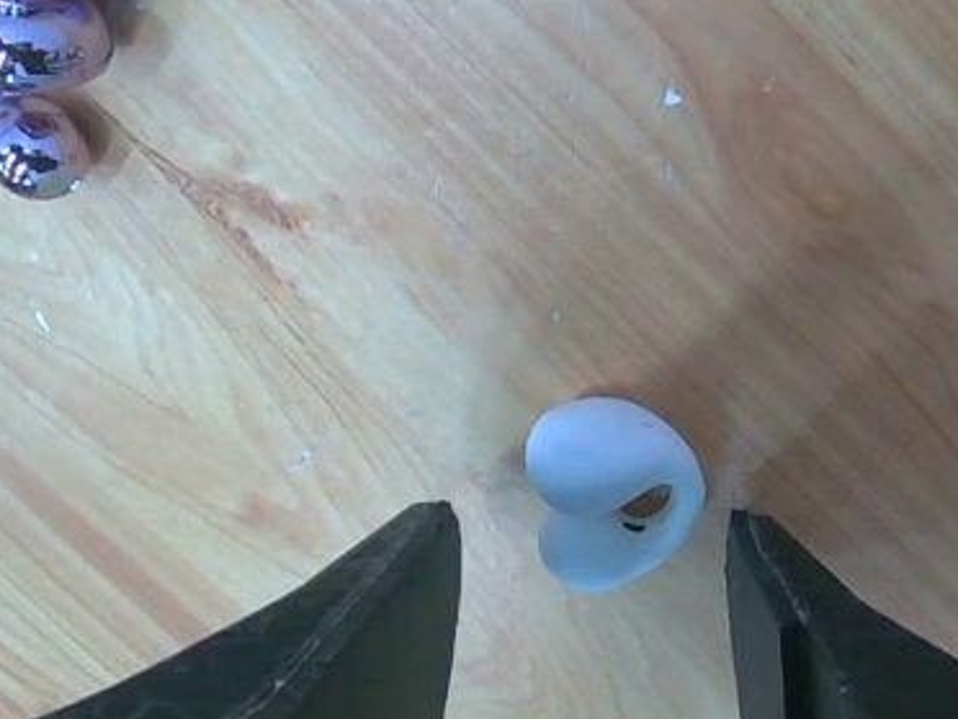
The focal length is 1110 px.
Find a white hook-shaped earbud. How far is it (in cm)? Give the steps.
Pixel: (609, 457)
Edges: (548, 502), (700, 476)
Size in pixels = √((700 - 548)² + (502 - 476)²) = 154 px
Actual size ≈ 2.1 cm
Distance = focal length · actual size / size in pixels = 1110 · 2.1 / 154 = 15.1 cm
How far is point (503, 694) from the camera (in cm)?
18.0
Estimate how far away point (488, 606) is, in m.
0.172
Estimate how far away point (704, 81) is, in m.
0.122
